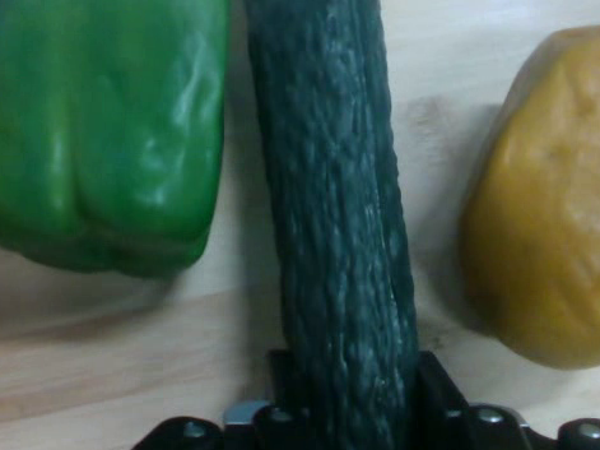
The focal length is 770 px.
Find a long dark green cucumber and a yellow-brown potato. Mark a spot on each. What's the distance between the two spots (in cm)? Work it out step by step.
Long dark green cucumber: at (331, 203), depth: about 16.7 cm
Yellow-brown potato: at (562, 203), depth: about 17.6 cm
Gap in the image plane: about 5.3 cm
Depth gap = 17.6 - 16.7 = 0.9 cm
Distance = sqrt(gap in the image plane^2 + depth gap^2) = sqrt(5.3^2 + 0.9^2) = 5.4 cm
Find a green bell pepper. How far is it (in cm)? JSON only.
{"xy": [97, 103], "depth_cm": 17.6}
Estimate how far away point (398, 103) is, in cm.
23.4
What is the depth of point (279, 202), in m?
0.176
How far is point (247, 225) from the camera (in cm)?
22.6
